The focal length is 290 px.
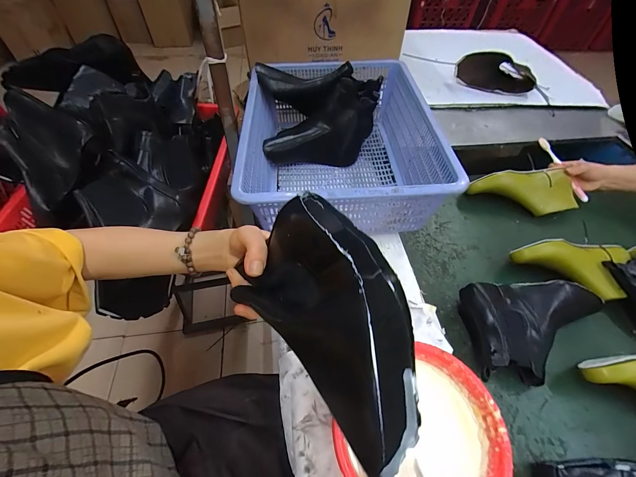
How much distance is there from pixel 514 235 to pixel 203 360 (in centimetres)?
114.9

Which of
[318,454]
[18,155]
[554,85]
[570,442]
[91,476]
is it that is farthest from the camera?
[554,85]

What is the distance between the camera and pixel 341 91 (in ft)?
2.040

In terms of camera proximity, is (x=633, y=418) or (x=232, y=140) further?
(x=232, y=140)

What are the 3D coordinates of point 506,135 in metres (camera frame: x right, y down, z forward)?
(0.548, -0.299, 0.848)

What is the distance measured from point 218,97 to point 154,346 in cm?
103.0

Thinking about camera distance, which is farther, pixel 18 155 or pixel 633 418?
pixel 18 155

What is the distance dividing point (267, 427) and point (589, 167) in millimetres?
874

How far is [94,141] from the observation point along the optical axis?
0.520 m

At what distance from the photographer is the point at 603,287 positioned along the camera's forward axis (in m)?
0.532

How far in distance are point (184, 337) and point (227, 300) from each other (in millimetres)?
221

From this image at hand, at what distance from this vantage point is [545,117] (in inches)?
35.32

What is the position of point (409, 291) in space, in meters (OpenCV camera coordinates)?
(0.158, 0.091, 0.502)

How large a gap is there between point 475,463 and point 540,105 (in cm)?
104.5

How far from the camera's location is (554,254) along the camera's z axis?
1.785 ft

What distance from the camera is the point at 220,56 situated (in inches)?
20.43

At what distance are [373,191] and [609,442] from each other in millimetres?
496

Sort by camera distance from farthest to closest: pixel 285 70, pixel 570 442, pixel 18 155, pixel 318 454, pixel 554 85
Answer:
pixel 554 85
pixel 285 70
pixel 18 155
pixel 570 442
pixel 318 454

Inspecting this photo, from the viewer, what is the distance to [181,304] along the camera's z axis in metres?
1.210

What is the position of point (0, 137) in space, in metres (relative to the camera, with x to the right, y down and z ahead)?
(-0.552, -0.175, 0.507)

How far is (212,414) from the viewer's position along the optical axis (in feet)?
1.452

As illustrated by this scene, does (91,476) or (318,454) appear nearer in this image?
(91,476)

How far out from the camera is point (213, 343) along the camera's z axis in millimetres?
1204
